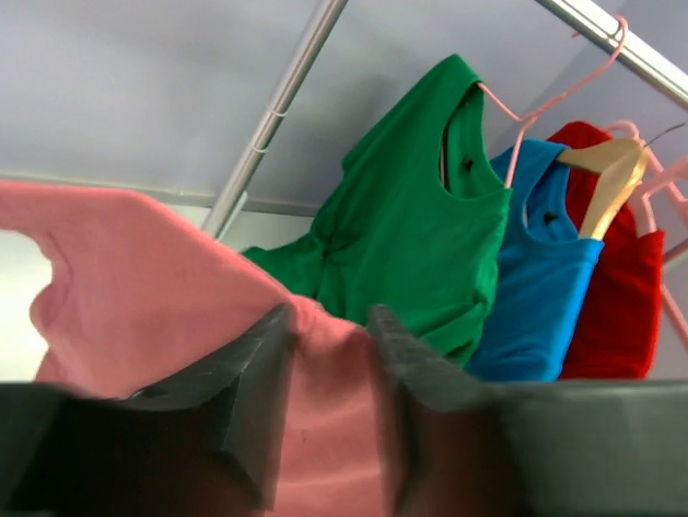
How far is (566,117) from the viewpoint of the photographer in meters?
0.74

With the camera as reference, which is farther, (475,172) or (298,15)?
(298,15)

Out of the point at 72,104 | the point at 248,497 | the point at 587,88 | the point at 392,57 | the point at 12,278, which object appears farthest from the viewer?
the point at 587,88

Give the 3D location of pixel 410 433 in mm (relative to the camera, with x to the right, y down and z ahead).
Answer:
(11, 29, 70)

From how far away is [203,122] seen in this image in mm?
611

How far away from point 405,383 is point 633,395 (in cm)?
4.9

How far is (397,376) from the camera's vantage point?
8.5 centimetres

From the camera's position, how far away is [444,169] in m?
0.50

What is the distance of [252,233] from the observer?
71.1cm

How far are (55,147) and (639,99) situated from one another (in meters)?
0.84

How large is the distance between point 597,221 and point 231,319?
38.1 centimetres

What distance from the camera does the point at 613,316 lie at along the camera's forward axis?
413mm

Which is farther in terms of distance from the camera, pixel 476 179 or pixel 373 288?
pixel 373 288

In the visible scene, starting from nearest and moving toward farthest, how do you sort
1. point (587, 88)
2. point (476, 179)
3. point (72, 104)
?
point (476, 179), point (72, 104), point (587, 88)

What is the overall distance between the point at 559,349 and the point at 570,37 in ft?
1.92

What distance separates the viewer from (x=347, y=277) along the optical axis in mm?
624

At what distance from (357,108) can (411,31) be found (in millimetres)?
138

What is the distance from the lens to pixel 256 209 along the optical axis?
752 mm

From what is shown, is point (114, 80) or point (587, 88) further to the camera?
point (587, 88)

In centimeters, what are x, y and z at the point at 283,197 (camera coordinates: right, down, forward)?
(-11.2, -11.3, 80.0)

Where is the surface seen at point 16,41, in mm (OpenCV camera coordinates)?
(-346, -230, 454)

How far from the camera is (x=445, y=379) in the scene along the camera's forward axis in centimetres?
7.9

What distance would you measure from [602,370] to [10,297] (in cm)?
62.5
